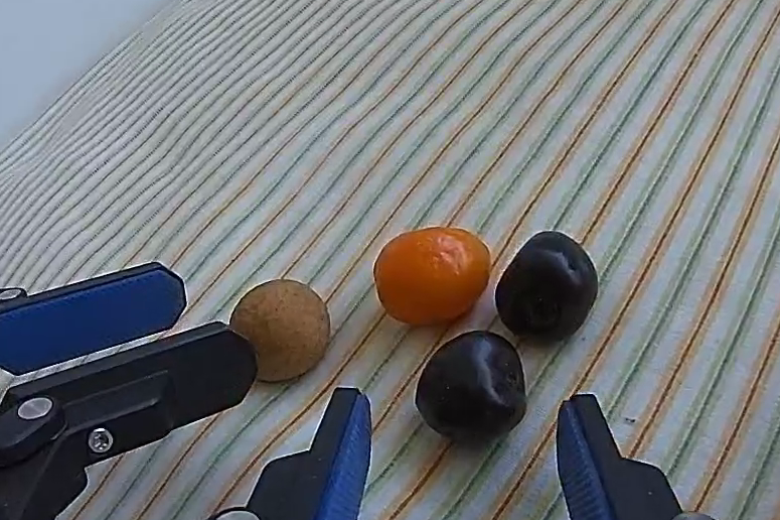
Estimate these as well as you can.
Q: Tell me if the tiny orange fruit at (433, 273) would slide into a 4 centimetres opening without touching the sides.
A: Yep.
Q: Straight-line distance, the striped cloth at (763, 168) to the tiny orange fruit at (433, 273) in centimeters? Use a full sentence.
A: A straight line from the striped cloth at (763, 168) to the tiny orange fruit at (433, 273) would be 10.2 centimetres long.
